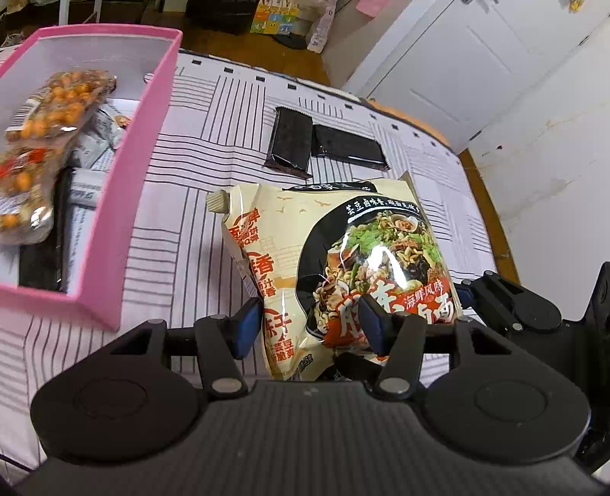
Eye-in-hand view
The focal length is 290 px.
pixel <383, 288> distance to camera: 6 inches
pixel <201, 76> range from camera: 14 inches
pixel <374, 137> camera range: 18 inches
pixel <210, 298> vs pixel <348, 232> closest: Pixel <348, 232>
